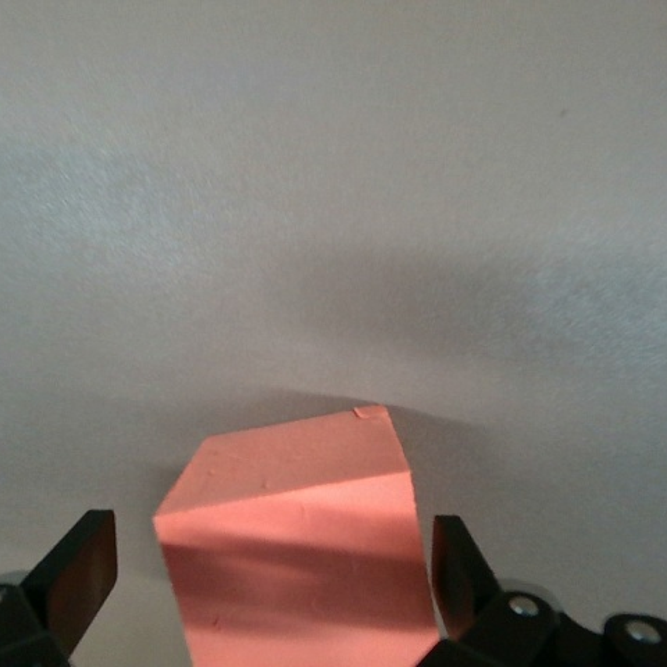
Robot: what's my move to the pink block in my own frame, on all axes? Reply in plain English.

Expressed in the hand's own frame, the displacement to the pink block is 0.5 centimeters to the right, 2.2 centimeters up and 3.7 centimeters back.

